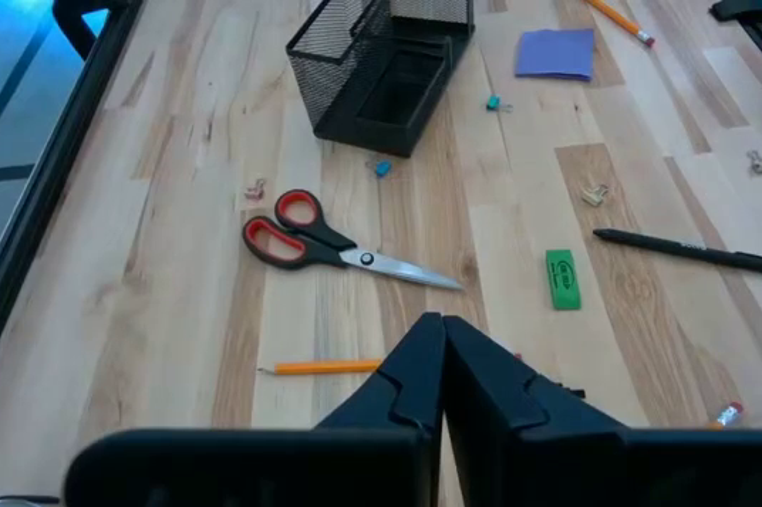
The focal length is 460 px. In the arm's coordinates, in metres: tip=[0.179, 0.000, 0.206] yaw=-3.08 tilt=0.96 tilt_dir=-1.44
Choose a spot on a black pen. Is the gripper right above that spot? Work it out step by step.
Black pen: pixel (748, 262)
Going straight down, the gripper lands at: (454, 486)
Error right in the image: about 0.228 m
Error up in the image: about 0.146 m
Image right, in the arm's axes = (cos(yaw), sin(yaw)) = (cos(-3.08), sin(-3.08)) = (-0.998, -0.062)
Image up, in the arm's axes = (-sin(yaw), cos(yaw)) = (0.062, -0.998)
Move = error right * image right + error up * image up = 0.228 * (-0.998, -0.062) + 0.146 * (0.062, -0.998) = (-0.218, -0.160) m
Target = tip + move = (0.179, 0.000) + (-0.218, -0.160) = (-0.039, -0.160) m
Distance to move = sqrt((-0.218)^2 + (-0.160)^2) = 0.270 m
Lined up (within 0.02 m)? 0.270 >= 0.02, so no
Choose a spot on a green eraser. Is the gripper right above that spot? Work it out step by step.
Green eraser: pixel (559, 257)
Going straight down, the gripper lands at: (454, 486)
Error right in the image: about 0.091 m
Error up in the image: about 0.160 m
Image right, in the arm's axes = (cos(yaw), sin(yaw)) = (cos(-3.08), sin(-3.08)) = (-0.998, -0.062)
Image up, in the arm's axes = (-sin(yaw), cos(yaw)) = (0.062, -0.998)
Move = error right * image right + error up * image up = 0.091 * (-0.998, -0.062) + 0.160 * (0.062, -0.998) = (-0.081, -0.165) m
Target = tip + move = (0.179, 0.000) + (-0.081, -0.165) = (0.098, -0.165) m
Distance to move = sqrt((-0.081)^2 + (-0.165)^2) = 0.184 m
Lined up (within 0.02 m)? 0.184 >= 0.02, so no
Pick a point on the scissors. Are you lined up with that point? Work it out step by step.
Scissors: pixel (324, 247)
Going straight down, the gripper lands at: (454, 486)
Error right in the image: about -0.097 m
Error up in the image: about 0.181 m
Image right, in the arm's axes = (cos(yaw), sin(yaw)) = (cos(-3.08), sin(-3.08)) = (-0.998, -0.062)
Image up, in the arm's axes = (-sin(yaw), cos(yaw)) = (0.062, -0.998)
Move = error right * image right + error up * image up = -0.097 * (-0.998, -0.062) + 0.181 * (0.062, -0.998) = (0.108, -0.175) m
Target = tip + move = (0.179, 0.000) + (0.108, -0.175) = (0.287, -0.175) m
Distance to move = sqrt(0.108^2 + (-0.175)^2) = 0.206 m
Lined up (within 0.02 m)? 0.206 >= 0.02, so no
